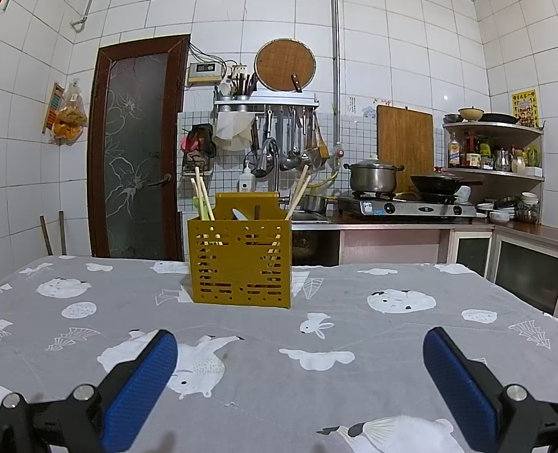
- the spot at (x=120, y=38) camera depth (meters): 1.48
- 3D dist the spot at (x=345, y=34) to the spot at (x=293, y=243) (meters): 1.42
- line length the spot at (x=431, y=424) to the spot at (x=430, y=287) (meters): 0.34
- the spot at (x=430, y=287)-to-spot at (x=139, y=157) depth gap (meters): 1.17
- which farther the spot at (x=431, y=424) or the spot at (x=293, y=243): spot at (x=293, y=243)
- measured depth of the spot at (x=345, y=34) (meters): 1.64
